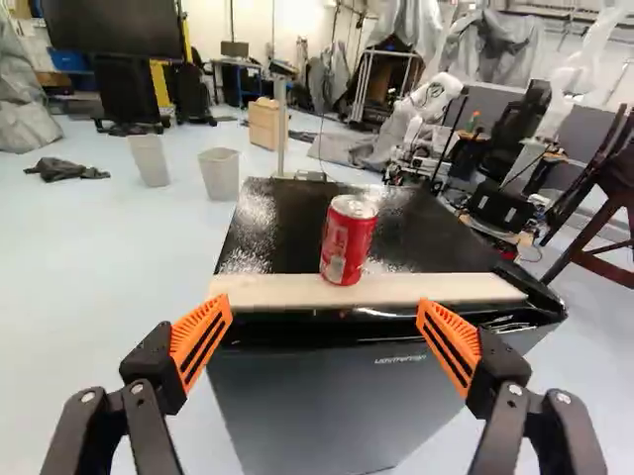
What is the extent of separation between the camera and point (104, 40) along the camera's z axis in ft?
8.389

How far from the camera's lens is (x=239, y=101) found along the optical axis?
5.795 metres

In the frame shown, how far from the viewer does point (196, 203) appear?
2030mm

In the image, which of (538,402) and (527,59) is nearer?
(538,402)

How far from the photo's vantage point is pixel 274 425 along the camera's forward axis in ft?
1.268

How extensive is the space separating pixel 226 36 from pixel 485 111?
5.918 meters

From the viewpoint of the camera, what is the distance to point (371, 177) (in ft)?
9.993

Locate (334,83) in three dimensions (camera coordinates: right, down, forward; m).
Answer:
(0.216, -4.785, 6.840)

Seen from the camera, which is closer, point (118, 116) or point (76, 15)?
point (76, 15)

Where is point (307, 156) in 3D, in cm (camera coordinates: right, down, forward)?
(-28.5, -134.9, 349.4)

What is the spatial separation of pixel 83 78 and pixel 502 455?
21.298 ft

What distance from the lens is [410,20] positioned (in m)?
3.758

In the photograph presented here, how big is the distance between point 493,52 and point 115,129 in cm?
527.7

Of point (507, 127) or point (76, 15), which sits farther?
point (76, 15)

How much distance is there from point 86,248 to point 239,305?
1.803m

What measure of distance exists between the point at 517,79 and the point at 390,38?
208.7cm

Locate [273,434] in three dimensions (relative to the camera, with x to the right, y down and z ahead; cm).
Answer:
(-9.4, 33.2, 41.5)

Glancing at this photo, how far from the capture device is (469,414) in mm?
956

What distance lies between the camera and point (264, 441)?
435mm

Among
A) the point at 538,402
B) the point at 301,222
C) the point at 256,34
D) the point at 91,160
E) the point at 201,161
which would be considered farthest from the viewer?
the point at 256,34

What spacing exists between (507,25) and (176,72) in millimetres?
4547

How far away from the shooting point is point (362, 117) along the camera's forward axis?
5.530 meters

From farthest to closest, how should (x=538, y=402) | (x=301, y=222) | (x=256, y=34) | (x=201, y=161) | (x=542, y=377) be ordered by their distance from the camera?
(x=256, y=34)
(x=201, y=161)
(x=542, y=377)
(x=301, y=222)
(x=538, y=402)
